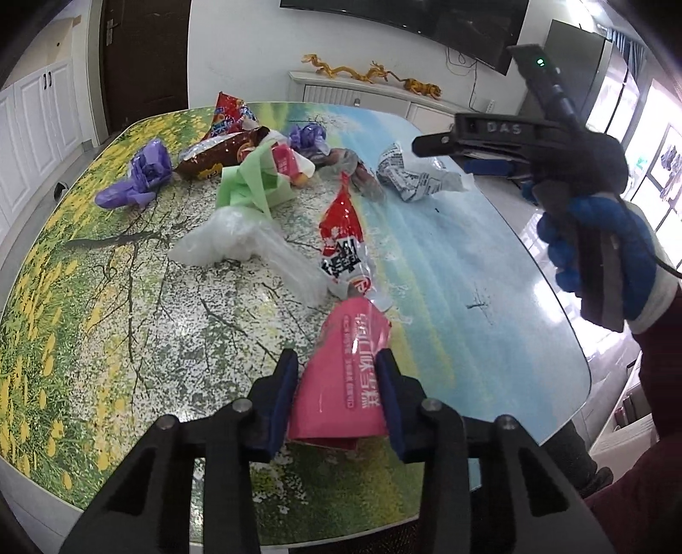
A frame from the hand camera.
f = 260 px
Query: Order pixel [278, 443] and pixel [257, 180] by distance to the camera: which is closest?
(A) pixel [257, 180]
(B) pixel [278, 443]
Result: B
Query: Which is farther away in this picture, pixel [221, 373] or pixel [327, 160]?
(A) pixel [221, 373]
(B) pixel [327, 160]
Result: B
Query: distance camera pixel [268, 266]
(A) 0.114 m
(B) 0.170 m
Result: B
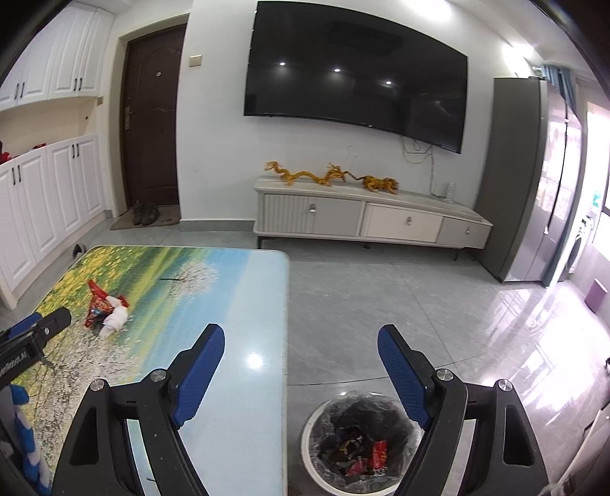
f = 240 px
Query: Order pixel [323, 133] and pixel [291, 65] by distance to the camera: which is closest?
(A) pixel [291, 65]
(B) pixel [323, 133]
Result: A
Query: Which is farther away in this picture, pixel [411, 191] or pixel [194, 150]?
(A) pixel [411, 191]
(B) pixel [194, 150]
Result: A
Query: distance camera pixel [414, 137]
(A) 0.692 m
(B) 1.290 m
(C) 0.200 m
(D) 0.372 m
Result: B
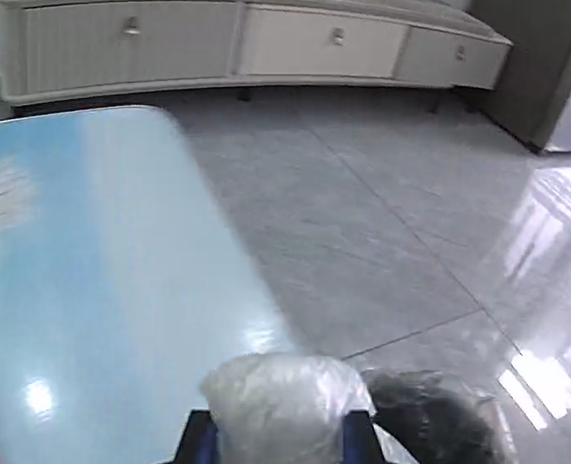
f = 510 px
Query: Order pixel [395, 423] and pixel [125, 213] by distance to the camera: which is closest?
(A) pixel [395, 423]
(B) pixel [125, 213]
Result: B
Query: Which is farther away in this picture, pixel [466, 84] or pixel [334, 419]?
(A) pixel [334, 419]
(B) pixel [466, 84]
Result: B
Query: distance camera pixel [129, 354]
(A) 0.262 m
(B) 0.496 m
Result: A
